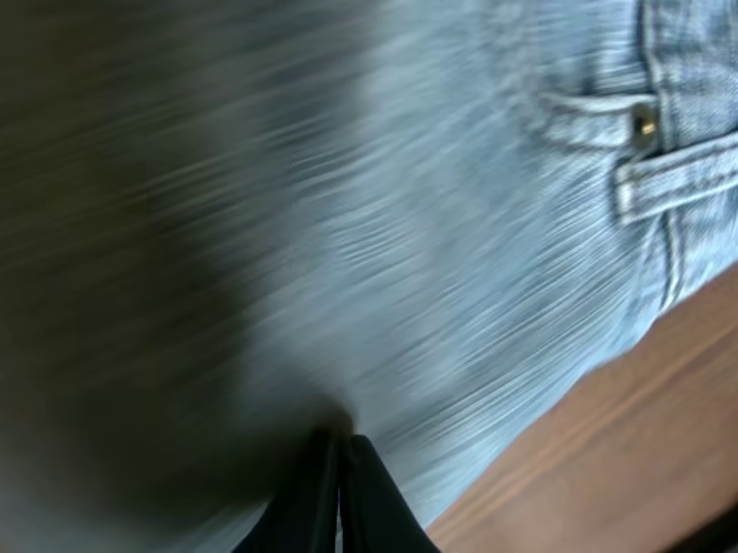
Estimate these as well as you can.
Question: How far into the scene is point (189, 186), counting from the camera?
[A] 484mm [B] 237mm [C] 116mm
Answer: C

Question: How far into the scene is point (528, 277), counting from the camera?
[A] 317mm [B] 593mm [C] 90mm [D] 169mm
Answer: D

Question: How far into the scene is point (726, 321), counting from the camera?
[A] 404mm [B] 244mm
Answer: B

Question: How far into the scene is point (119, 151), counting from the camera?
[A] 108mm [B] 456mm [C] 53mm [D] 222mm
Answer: A

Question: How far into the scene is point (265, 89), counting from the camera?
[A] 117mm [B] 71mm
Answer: A

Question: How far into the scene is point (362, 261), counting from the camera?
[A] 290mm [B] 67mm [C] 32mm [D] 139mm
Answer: D

